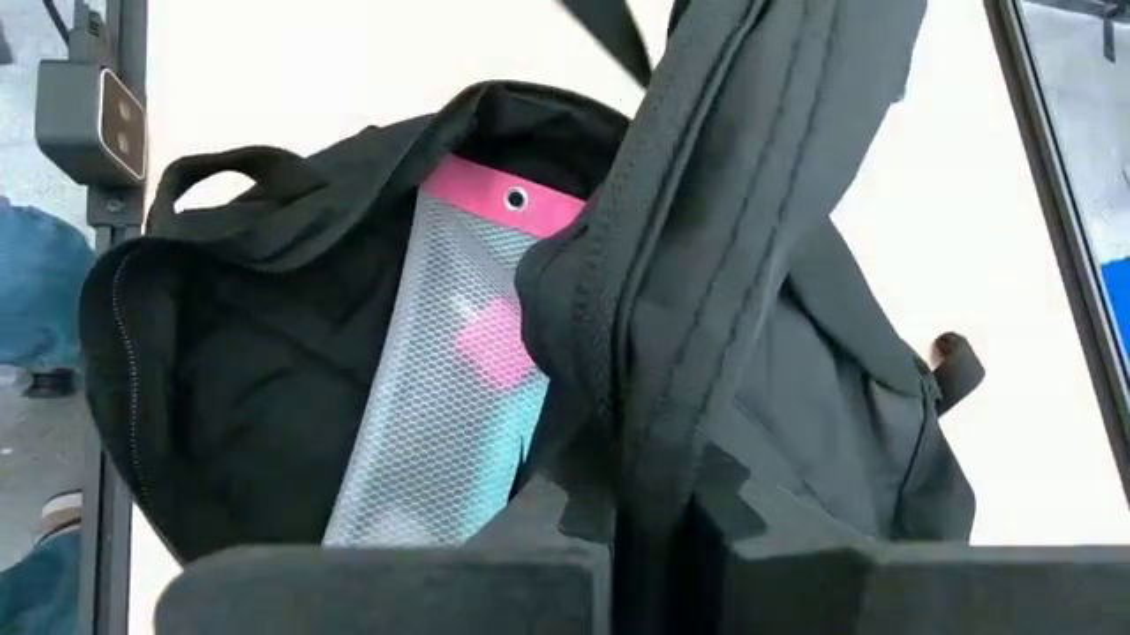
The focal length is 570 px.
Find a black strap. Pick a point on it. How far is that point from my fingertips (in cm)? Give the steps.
Where the fingertips would meet: pixel (623, 420), depth ≈ 10.9 cm
Black strap: pixel (959, 373), depth ≈ 45.7 cm
Forward = object depth - fingertip depth = 45.7 - 10.9 = 34.8 cm
Right of the fingertips ≈ 30.5 cm
Down from the fingertips ≈ 2.2 cm
Straight-line distance = √(forward² + right² + down²) = √(34.8² + 30.5² + 2.2²) = 46.3 cm
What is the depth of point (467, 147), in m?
0.312
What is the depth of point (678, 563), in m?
0.074
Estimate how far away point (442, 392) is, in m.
0.301
